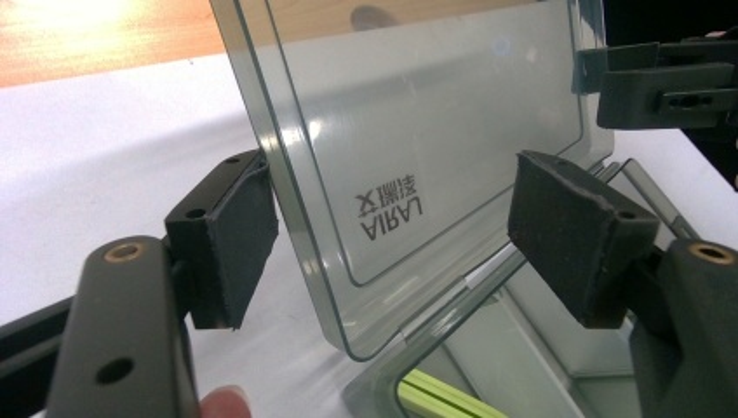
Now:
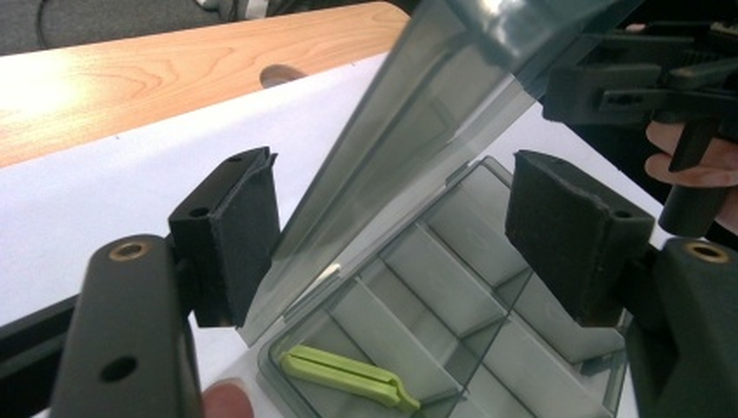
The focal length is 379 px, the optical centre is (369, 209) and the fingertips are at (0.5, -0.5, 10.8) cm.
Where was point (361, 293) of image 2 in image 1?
[495, 315]
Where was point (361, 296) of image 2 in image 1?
[493, 319]
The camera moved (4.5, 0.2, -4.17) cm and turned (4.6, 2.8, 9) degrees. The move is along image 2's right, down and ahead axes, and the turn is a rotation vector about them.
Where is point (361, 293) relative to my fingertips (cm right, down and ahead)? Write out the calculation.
Match in image 1: (495, 315)
Lens distortion: small
With the camera's turn undone = (495, 315) rotated by (-4.6, -2.8, -9) degrees = (495, 327)
Disparity in x = 495 - 361 = 134 px
Pixels from centre = 495 - 369 = 126 px
Depth = (focal length × move right - pixels from centre × move ahead) / disparity = (379 × 4.5 - 126 × (-4.17)) / 134 = (1705.5 - (-525.42)) / 134 = 2230.92 / 134 = 16.6 cm
Right of the camera = (x - centre x) × depth / focal length = (361 - 369) × 16.6 / 379 = -0.4 cm
Down from the camera = (y - centre y) × depth / focal length = (293 - 209) × 16.6 / 379 = 3.7 cm
From the fingertips = (right, down, depth) - fingertips = (-0.4, 3.7, 16.6) - (0.5, -0.5, 10.8) = (-0.9, 4.2, 5.8) cm
Between the fingers? no
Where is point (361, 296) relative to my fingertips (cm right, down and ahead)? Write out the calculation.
Match in image 1: (493, 319)
Lens distortion: small
With the camera's turn undone = (493, 319) rotated by (-4.6, -2.8, -9) degrees = (494, 331)
Disparity in x = 494 - 361 = 133 px
Pixels from centre = 494 - 369 = 125 px
Depth = (focal length × move right - pixels from centre × move ahead) / disparity = (379 × 4.5 - 125 × (-4.17)) / 133 = (1705.5 - (-521.25)) / 133 = 2226.75 / 133 = 16.7 cm
Right of the camera = (x - centre x) × depth / focal length = (361 - 369) × 16.7 / 379 = -0.4 cm
Down from the camera = (y - centre y) × depth / focal length = (296 - 209) × 16.7 / 379 = 3.8 cm
From the fingertips = (right, down, depth) - fingertips = (-0.4, 3.8, 16.7) - (0.5, -0.5, 10.8) = (-0.9, 4.3, 5.9) cm
Between the fingers? no
